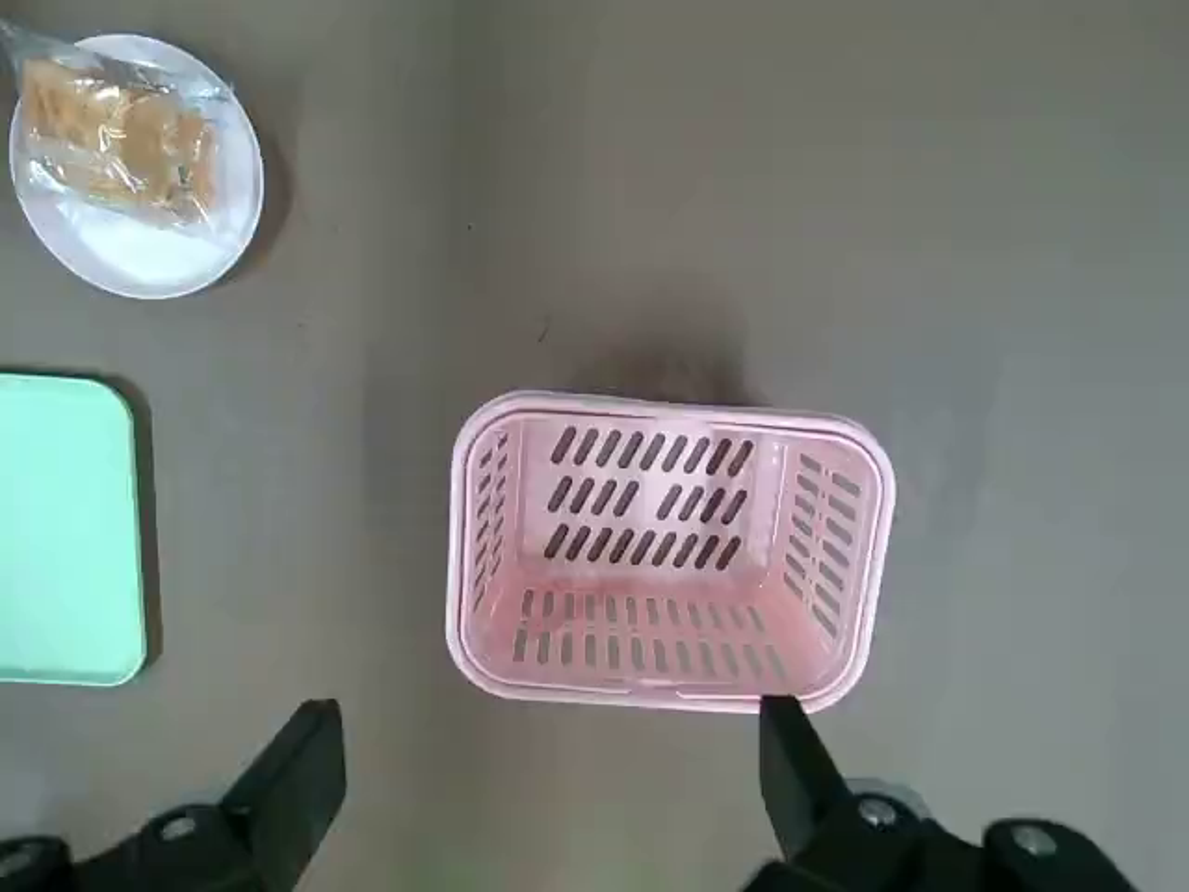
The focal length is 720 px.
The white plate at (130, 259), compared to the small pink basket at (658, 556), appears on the left side in the image.
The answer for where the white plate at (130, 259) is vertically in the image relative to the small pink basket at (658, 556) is up.
